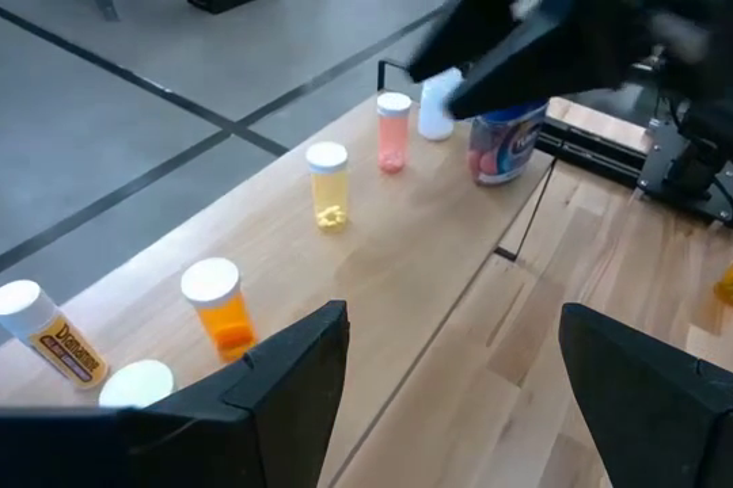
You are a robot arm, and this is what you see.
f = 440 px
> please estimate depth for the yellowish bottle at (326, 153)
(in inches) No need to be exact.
11 in
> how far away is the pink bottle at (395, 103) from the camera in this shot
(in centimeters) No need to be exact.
34 cm
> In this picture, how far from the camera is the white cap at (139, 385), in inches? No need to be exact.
7 in
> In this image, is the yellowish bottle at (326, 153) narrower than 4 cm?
yes
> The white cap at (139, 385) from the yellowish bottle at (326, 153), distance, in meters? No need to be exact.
0.17 m
